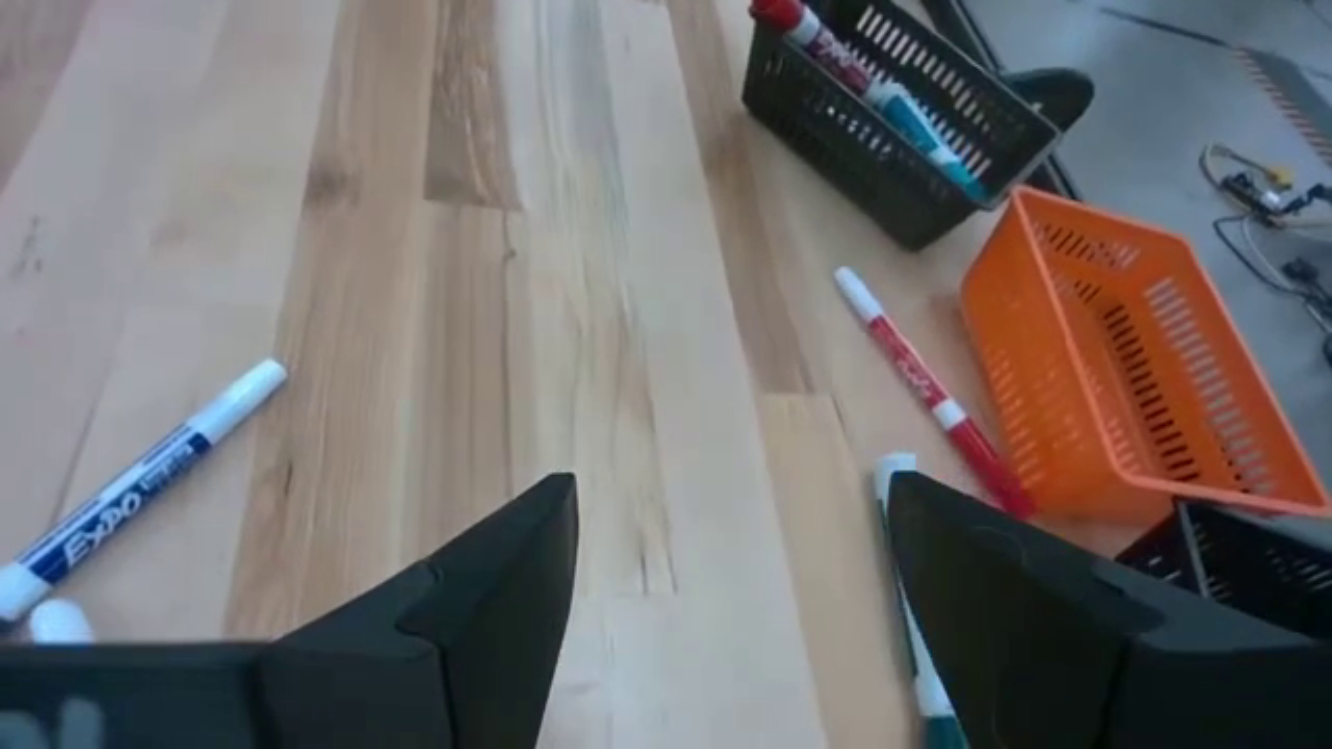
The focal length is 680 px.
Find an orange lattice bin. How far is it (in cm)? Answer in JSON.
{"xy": [1135, 385], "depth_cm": 34.5}
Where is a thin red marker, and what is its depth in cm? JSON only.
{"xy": [929, 396], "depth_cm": 30.0}
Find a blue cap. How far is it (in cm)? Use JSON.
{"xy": [144, 489], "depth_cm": 18.4}
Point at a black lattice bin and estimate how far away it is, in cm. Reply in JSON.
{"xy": [895, 94], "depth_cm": 38.4}
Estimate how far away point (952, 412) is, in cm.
29.4
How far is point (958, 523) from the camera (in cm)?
8.5
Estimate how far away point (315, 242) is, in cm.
25.0
